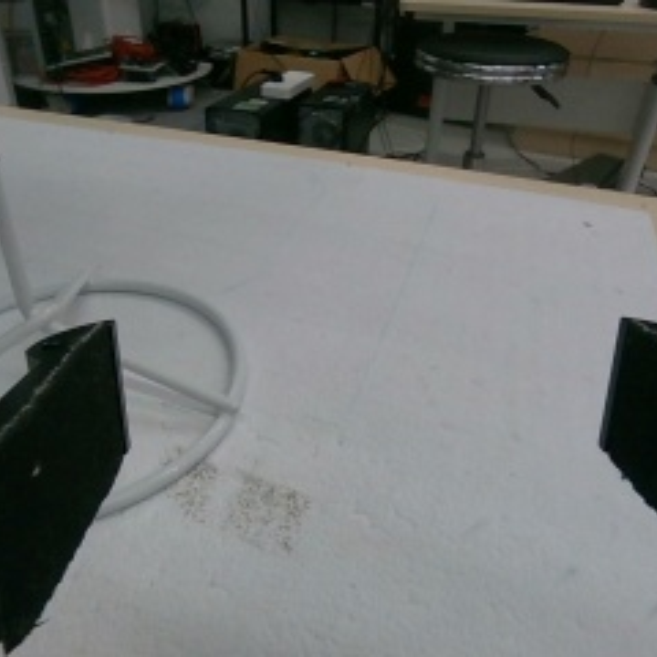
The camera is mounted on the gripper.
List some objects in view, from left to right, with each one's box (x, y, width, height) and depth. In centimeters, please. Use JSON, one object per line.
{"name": "black power supply box", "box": [205, 85, 99, 57], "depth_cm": 153.4}
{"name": "cardboard box", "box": [233, 36, 161, 57], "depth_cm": 238.4}
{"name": "black power supply box", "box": [298, 82, 77, 71], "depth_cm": 164.2}
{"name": "black round stool", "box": [416, 33, 153, 137], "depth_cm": 114.2}

